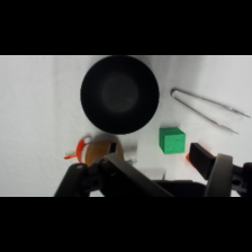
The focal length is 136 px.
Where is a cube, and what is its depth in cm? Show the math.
Pixel: (171, 140)
Edges: (172, 127), (172, 153)
Size in pixels = 153 - 127 = 26 px
True size ≈ 7.3 cm
Depth = focal length · true size / size in pixels = 136 · 7.3 / 26 = 38.2 cm
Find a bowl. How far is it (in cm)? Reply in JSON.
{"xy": [119, 94], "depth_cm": 35.6}
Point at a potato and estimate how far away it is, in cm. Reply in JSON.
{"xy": [100, 150], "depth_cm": 32.9}
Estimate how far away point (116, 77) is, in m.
0.34
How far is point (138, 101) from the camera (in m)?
0.36
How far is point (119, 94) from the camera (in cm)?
35.6
